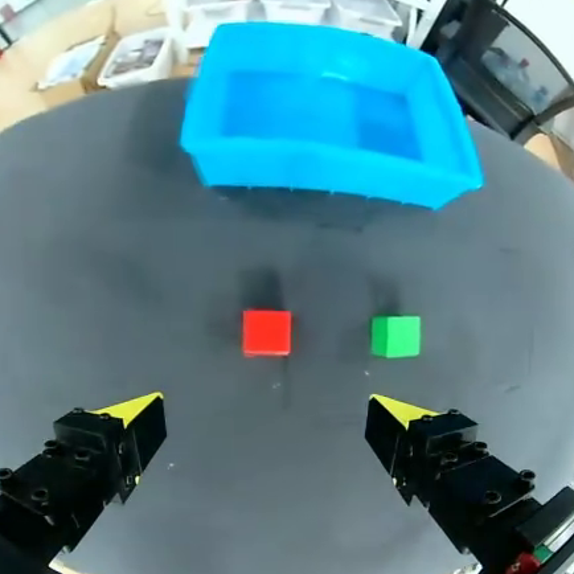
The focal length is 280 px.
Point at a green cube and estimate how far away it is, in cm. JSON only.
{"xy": [396, 335], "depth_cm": 18.9}
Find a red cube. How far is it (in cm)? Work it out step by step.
Position in the image: (267, 328)
Endpoints: (244, 333), (290, 333)
Span in the image = 290 - 244 = 46 px
Real span ≈ 3.1 cm
Depth = focal length · real span / span in the image = 280 · 3.1 / 46 = 18.9 cm
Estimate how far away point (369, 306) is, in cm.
21.9
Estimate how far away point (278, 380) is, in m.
0.21
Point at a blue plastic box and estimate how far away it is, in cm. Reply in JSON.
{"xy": [314, 107], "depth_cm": 23.1}
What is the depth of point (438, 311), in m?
0.22
